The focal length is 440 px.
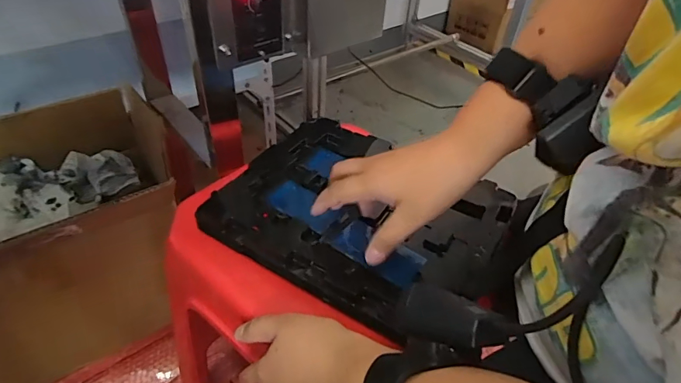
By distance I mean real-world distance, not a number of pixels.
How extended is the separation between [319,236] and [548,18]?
0.263 metres

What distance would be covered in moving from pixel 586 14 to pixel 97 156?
2.789 feet

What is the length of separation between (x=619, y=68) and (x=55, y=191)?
2.529 feet

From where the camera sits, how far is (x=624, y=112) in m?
0.200

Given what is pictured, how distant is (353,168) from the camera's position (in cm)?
38.0

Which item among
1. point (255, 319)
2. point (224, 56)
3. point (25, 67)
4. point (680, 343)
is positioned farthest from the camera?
point (25, 67)

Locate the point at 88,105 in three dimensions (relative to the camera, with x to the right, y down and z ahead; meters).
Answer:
(-0.472, -0.161, 0.816)

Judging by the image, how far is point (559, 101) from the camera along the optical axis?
0.287 metres

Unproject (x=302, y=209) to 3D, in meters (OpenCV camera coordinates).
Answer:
(-0.039, 0.019, 0.453)

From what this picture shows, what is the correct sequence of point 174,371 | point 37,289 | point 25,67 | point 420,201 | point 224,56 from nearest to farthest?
point 420,201, point 224,56, point 37,289, point 174,371, point 25,67

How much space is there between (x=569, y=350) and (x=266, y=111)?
979 millimetres

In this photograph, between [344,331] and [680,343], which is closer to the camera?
[680,343]

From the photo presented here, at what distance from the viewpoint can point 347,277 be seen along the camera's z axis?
383 millimetres

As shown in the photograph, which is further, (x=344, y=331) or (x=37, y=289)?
(x=37, y=289)

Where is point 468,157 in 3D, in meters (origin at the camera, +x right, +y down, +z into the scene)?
(0.094, -0.025, 0.321)

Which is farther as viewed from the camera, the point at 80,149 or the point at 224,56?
the point at 80,149

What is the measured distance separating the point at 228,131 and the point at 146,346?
1.671ft

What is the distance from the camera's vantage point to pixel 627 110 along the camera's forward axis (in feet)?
0.652

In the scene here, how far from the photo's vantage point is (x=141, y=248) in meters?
0.733

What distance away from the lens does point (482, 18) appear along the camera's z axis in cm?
193.8

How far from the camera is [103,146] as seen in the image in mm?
879

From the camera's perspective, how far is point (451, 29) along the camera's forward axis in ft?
6.863

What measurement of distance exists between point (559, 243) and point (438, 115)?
4.203ft
